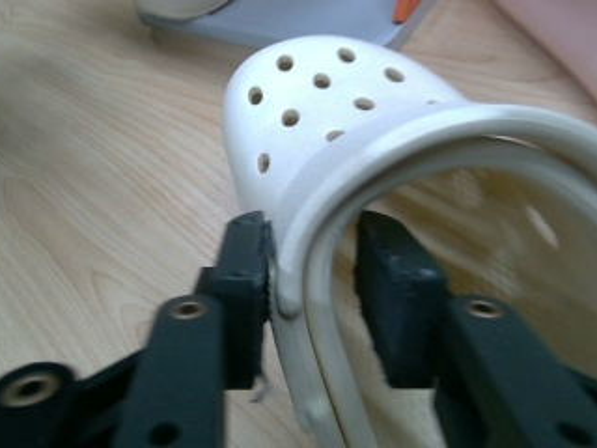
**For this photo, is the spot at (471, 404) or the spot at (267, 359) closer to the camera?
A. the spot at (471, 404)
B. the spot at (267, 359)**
A.

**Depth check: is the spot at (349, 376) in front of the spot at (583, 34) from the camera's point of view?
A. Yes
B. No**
A.

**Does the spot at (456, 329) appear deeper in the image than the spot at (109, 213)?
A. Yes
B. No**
B.

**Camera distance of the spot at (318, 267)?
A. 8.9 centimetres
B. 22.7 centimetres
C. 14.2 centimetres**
A.

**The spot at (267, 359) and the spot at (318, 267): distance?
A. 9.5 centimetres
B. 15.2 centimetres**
A.

